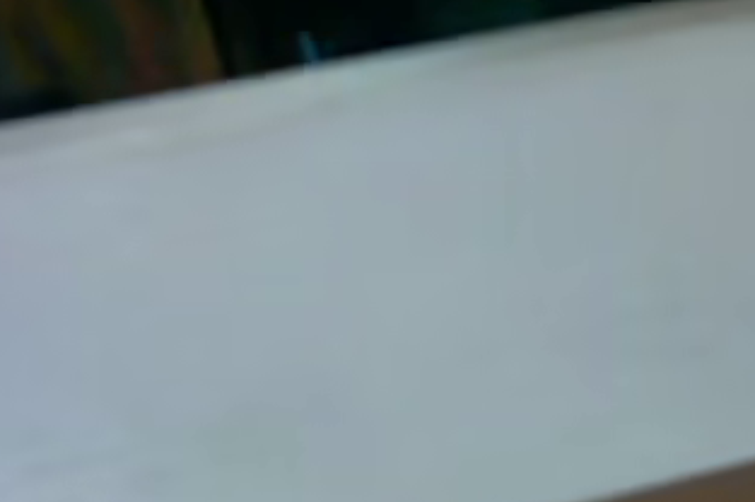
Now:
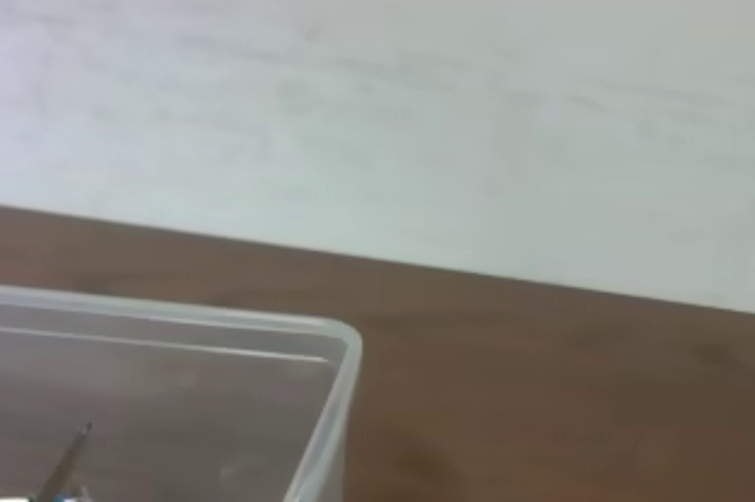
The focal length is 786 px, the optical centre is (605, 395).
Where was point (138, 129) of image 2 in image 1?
out of view
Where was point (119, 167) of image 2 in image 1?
out of view
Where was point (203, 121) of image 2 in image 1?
out of view
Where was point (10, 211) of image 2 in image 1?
out of view
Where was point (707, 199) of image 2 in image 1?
[544, 414]
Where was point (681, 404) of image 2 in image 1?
out of view
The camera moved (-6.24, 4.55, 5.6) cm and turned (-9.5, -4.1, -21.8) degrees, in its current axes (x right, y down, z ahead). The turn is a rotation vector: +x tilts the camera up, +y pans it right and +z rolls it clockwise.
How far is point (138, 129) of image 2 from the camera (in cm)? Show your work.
Same point in image 1: out of view, so can't triangulate
Depth: about 55.5 cm
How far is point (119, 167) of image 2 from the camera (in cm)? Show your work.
Same point in image 1: out of view, so can't triangulate
Depth: about 57.0 cm
